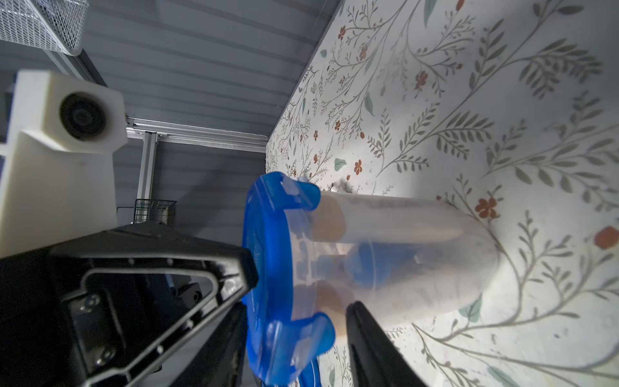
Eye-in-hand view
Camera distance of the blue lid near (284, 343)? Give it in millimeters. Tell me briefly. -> Maybe 80 mm.
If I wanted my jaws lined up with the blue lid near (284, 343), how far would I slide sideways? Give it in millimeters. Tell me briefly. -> Should be 6 mm left.
